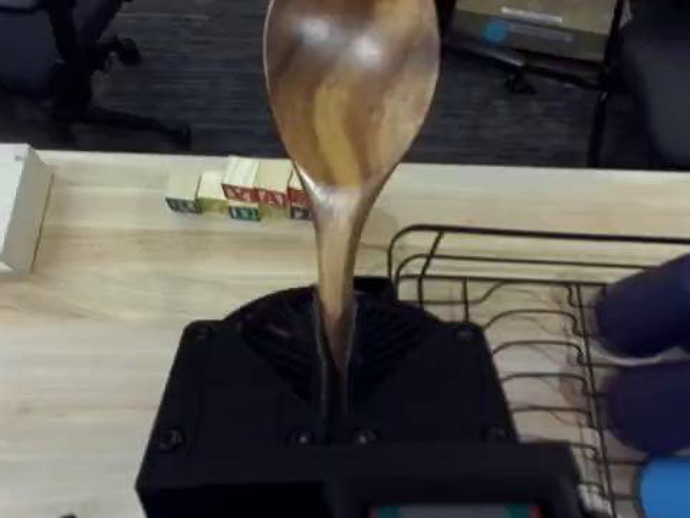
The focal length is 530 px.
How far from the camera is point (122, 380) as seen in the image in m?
0.46

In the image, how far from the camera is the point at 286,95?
189mm

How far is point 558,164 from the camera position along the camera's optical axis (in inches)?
63.77

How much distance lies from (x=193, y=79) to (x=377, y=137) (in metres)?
1.56

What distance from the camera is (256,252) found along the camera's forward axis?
511 millimetres

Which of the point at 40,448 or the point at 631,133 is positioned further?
the point at 631,133

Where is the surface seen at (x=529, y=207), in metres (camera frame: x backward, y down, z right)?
(-0.559, -0.054, 0.193)

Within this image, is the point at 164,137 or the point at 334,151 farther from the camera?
the point at 164,137

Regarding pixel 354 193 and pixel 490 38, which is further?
pixel 490 38

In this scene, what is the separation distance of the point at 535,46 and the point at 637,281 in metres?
1.51

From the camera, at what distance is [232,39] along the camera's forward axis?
1.67 metres

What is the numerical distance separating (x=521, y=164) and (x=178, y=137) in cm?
101.5

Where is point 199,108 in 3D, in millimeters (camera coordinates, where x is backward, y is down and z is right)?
(-1552, -450, -436)

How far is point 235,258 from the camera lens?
507 millimetres

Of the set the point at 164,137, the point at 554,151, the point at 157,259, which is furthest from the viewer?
the point at 554,151

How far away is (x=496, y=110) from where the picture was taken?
1.69 meters

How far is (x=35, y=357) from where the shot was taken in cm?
45.6

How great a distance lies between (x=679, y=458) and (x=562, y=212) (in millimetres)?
248

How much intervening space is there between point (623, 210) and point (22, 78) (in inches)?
39.11

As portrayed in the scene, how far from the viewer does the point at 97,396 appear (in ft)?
1.47

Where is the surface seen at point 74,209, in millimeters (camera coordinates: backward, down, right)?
(-510, -49, -268)

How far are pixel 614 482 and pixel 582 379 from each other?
8.9 centimetres

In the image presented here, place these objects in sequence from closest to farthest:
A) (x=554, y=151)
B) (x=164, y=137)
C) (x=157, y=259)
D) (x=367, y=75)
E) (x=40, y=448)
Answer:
(x=367, y=75) < (x=40, y=448) < (x=157, y=259) < (x=164, y=137) < (x=554, y=151)
